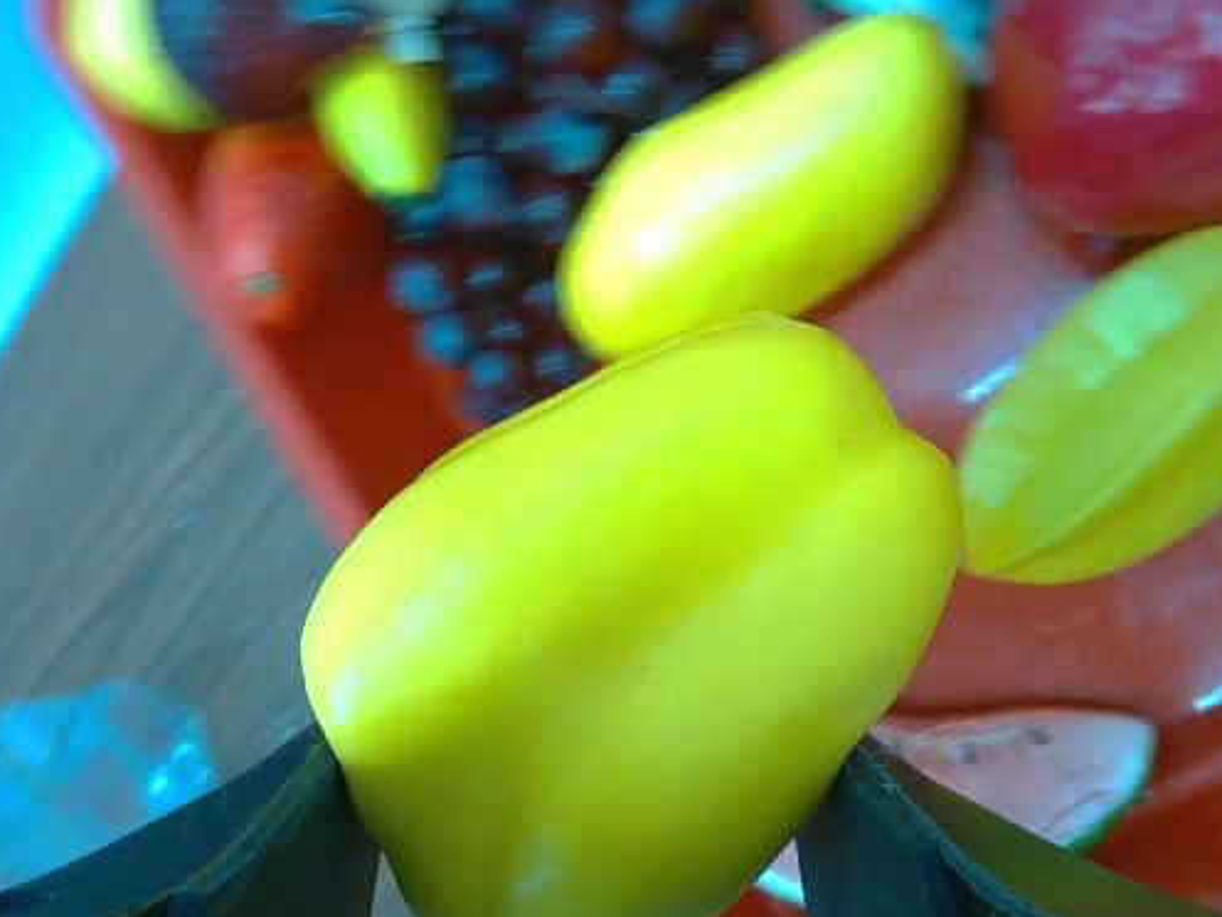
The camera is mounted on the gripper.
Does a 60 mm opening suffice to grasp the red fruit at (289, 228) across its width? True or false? true
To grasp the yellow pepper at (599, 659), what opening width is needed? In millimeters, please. 81 mm
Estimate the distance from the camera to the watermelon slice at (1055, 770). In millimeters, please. 263 mm
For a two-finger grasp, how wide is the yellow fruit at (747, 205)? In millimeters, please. 59 mm
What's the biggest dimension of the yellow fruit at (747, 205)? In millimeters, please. 117 mm
